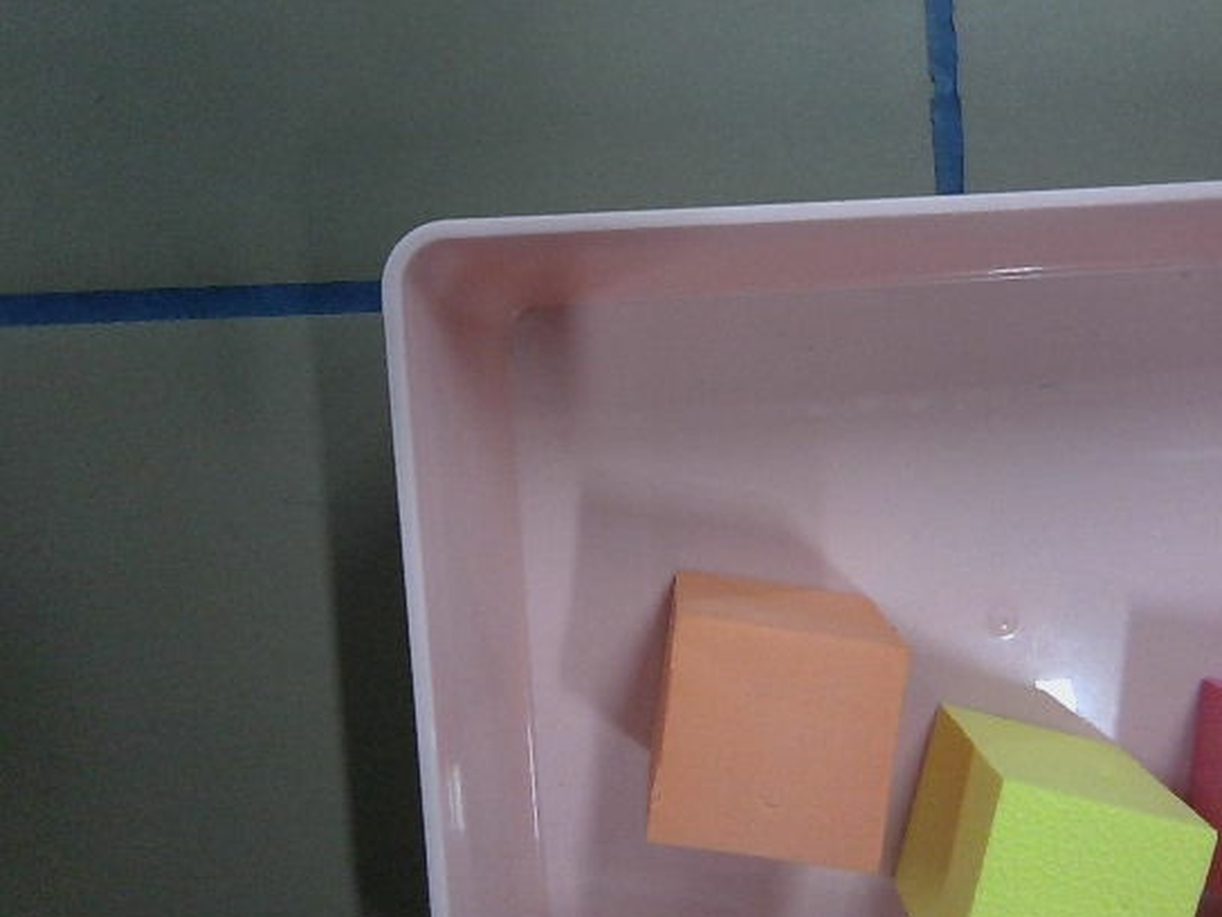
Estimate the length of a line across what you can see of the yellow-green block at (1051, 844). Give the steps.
Real size ~ 8.5 cm
Opposite edges: (912, 813), (1203, 879)
Apparent size = sqrt((1203 - 912)**2 + (879 - 813)**2) = 298 px
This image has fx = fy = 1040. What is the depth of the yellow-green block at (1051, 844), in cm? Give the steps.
Depth = focal length * real size / apparent size = 1040 * 8.5 / 298 = 29.7 cm
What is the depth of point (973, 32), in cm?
34.1
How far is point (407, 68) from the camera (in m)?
0.33
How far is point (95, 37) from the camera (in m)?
0.33
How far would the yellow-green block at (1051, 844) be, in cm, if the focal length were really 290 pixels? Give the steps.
Depth = focal length * real size / apparent size = 290 * 8.5 / 298 = 8.3 cm
